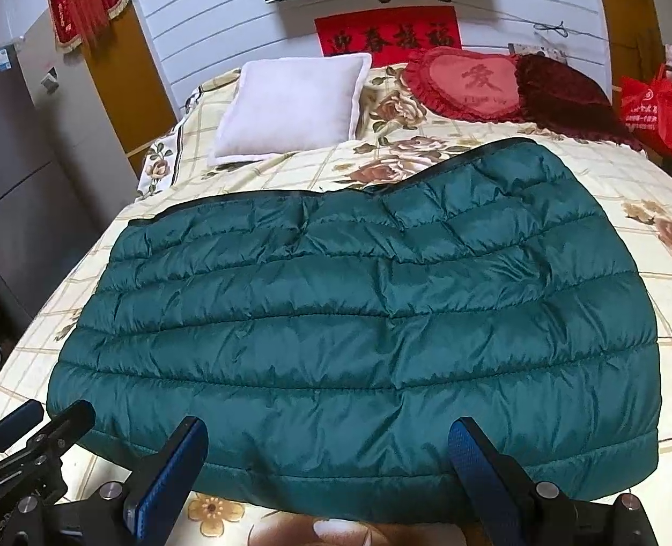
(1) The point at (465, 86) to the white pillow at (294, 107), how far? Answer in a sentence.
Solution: That's roughly 568 mm.
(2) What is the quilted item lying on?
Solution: A bed with a floral cover
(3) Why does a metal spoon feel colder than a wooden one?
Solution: Metal conducts heat away from your hand faster than wood does.
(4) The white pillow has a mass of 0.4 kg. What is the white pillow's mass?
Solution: 0.4 kg
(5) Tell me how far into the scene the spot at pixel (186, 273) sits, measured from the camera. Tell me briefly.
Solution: Around 226 mm.
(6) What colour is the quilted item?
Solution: The quilted item is dark green.
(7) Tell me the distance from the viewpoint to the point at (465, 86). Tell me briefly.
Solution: Around 906 mm.
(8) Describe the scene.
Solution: A puffy quilted item is spread out on a bed with a cream, flower-patterned cover. Several cushions sit at the far end, near a red sign with Chinese characters on a pale panelled wall. Dark gripper fingers reach in from the bottom of the view.
